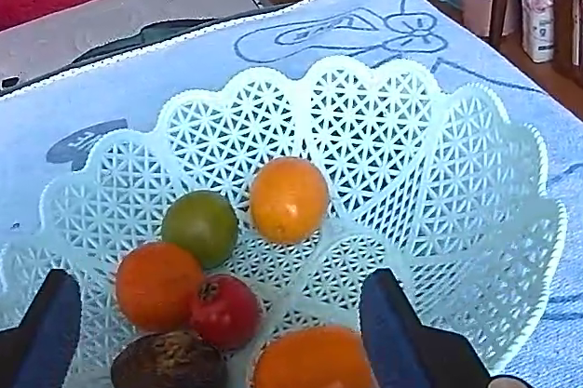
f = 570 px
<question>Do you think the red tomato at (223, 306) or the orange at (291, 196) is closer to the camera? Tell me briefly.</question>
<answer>The red tomato is the nearer one.</answer>
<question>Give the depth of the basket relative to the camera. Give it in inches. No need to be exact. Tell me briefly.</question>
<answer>Maybe 9 inches.</answer>
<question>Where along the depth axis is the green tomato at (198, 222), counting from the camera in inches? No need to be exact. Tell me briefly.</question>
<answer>10 inches or so.</answer>
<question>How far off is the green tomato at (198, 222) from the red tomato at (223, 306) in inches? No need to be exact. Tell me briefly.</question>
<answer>Looks like 2 inches.</answer>
